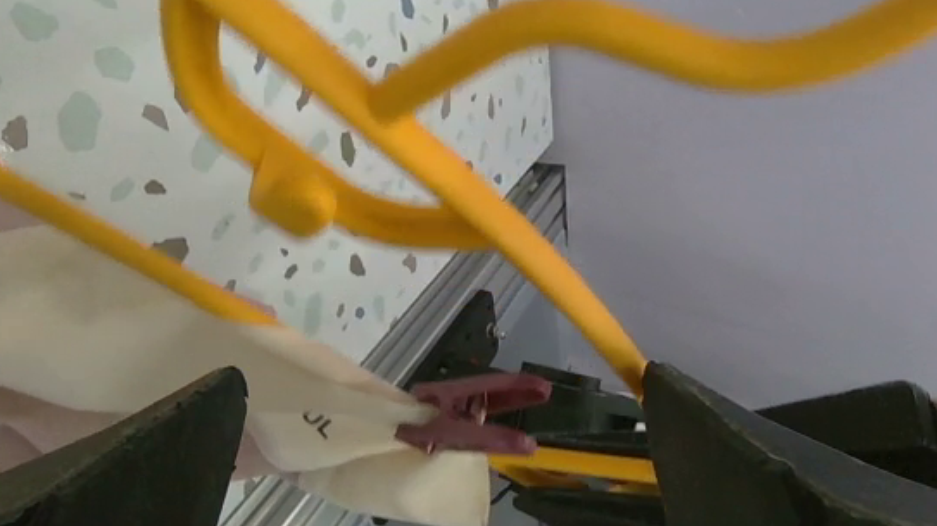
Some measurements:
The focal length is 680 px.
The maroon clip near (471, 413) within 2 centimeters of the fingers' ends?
no
